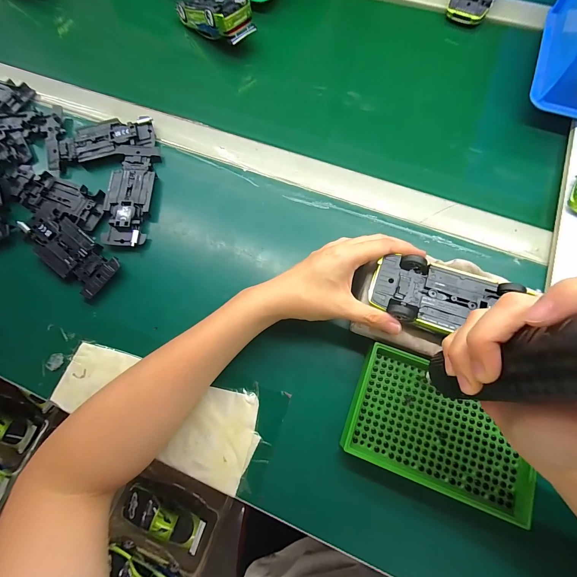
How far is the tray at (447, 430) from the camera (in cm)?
23.1
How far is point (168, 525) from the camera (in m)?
0.41
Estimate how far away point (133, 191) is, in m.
0.31
